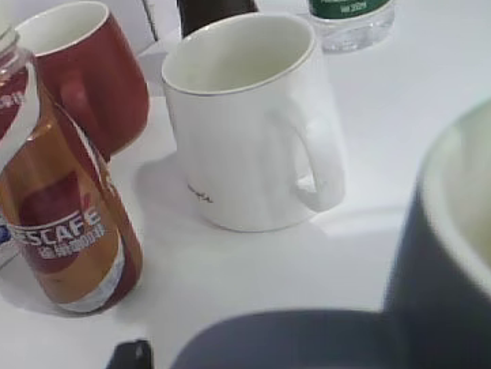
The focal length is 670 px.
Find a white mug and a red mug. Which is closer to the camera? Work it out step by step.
White mug: pixel (250, 98), depth ≈ 31.4 cm
Red mug: pixel (87, 61), depth ≈ 43.3 cm
Comparison: 31.4 < 43.3
Closer to the camera: white mug
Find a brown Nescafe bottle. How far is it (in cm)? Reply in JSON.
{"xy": [60, 202], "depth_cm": 31.0}
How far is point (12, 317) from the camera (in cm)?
36.9
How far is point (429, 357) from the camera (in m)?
0.08
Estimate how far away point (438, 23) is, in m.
0.48
